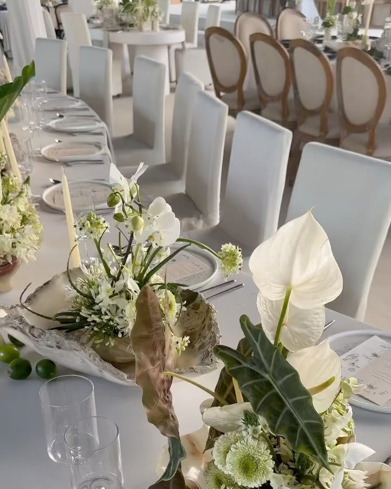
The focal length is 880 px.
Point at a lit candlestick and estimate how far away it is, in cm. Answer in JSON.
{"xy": [70, 223], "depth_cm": 222.1}
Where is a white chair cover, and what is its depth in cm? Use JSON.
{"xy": [257, 184], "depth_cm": 333.5}
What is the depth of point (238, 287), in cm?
256.2
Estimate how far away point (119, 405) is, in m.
2.15
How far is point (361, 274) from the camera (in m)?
2.90
